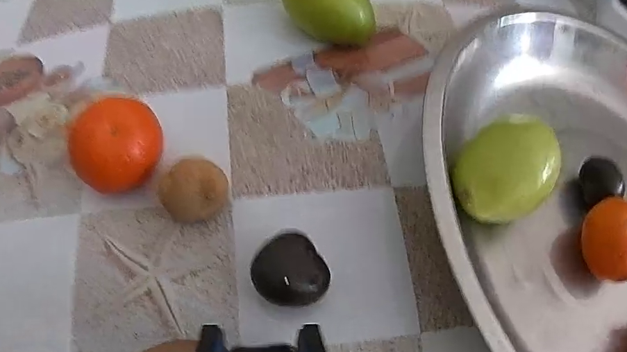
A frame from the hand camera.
1. Would a gripper nudging the orange @ (116, 141) straight to the image's closest side edge push it right or left?
left
2. Which arrow key, right or left, moves a cursor on this image from the green fruit @ (505, 170) toward the orange @ (116, 141)?
left
3. Turning the photo upside down by flipping it top to bottom, on which side would the small brown fruit @ (193, 188) appear, left or right?
left
